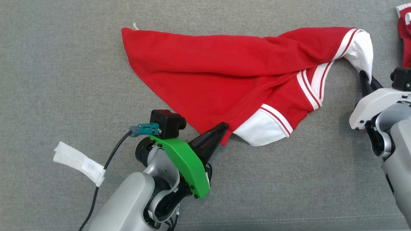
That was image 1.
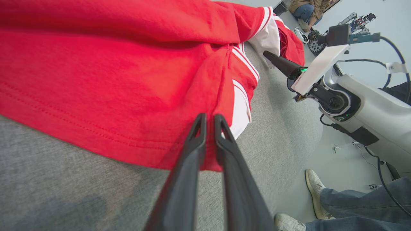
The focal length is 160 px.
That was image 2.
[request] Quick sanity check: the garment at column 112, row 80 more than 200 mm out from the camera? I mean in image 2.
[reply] No
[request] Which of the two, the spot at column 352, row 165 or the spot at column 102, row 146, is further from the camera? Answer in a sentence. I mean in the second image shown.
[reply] The spot at column 352, row 165 is further.
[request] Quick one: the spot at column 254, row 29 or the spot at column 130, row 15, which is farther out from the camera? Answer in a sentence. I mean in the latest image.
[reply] The more distant is the spot at column 254, row 29.
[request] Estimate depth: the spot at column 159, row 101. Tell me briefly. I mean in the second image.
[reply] Estimated at 135 mm.
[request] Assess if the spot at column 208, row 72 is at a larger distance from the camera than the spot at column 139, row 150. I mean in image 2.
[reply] Yes
